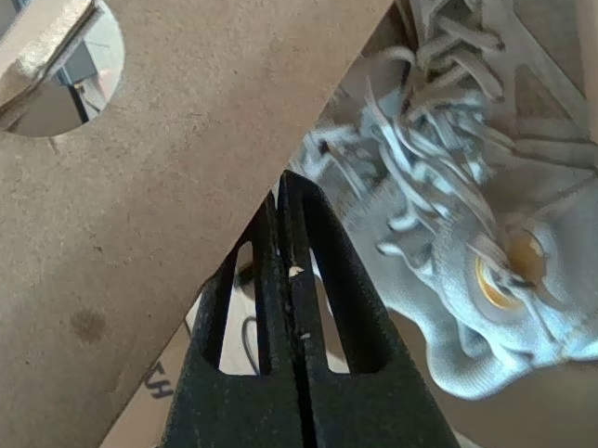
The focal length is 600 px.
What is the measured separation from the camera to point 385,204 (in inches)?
11.06

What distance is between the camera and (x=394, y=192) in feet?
0.908

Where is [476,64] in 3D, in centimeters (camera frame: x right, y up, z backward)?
(7.1, 6.5, -25.1)

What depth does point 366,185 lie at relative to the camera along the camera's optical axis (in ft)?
0.934

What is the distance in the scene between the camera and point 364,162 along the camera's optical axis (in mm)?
281

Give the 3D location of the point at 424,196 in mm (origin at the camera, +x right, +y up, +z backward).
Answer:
(53, 12, -269)

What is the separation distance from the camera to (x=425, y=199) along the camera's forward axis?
269mm

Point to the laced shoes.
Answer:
(483, 246)

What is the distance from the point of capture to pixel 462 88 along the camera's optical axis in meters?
0.256

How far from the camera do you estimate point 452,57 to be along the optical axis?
0.833 ft

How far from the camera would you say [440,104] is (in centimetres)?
25.8
